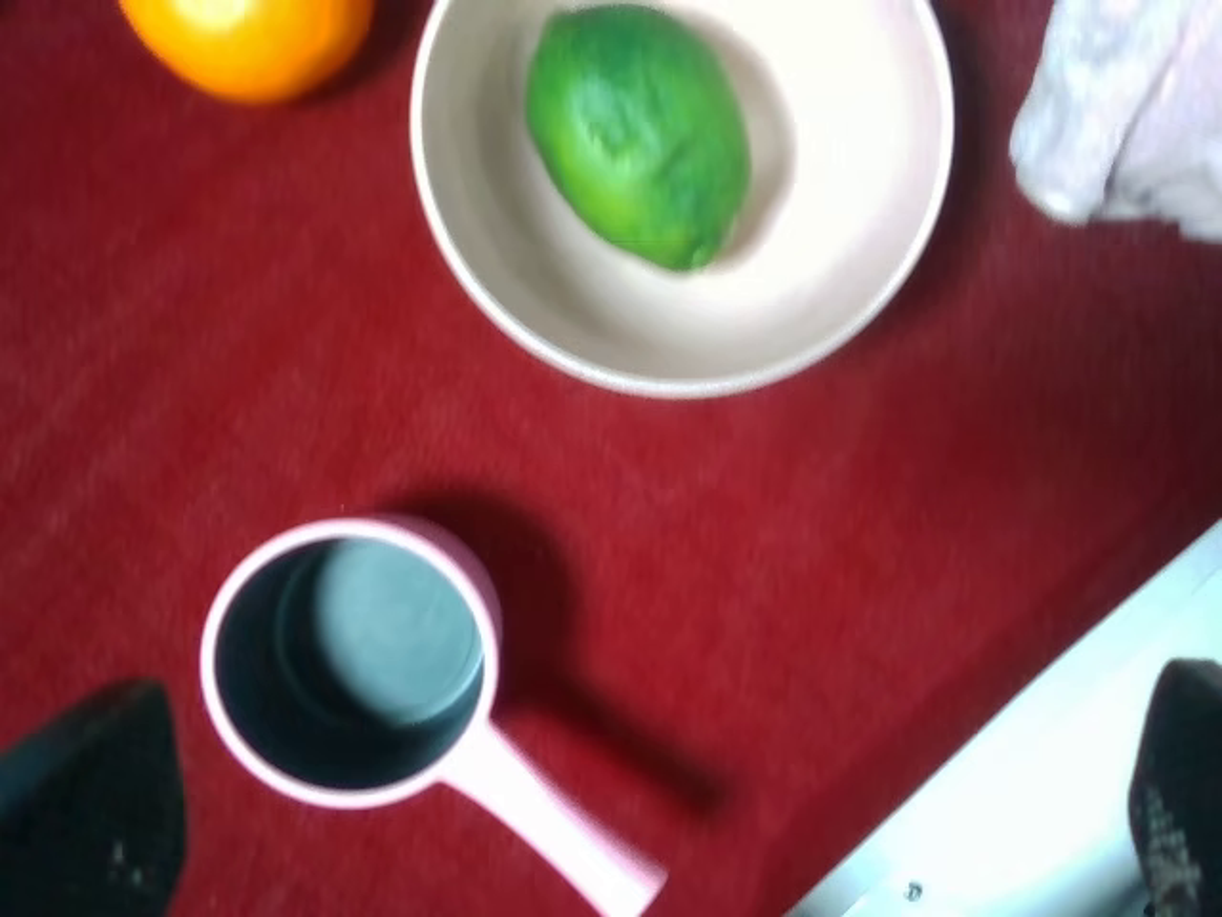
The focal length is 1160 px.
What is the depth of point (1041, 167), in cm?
33.3
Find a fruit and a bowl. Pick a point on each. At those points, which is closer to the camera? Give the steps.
Fruit: pixel (634, 134), depth ≈ 33.1 cm
Bowl: pixel (841, 251), depth ≈ 37.0 cm
Depths: 33.1 < 37.0
Answer: fruit
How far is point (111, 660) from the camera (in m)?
0.407
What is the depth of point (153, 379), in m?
0.400
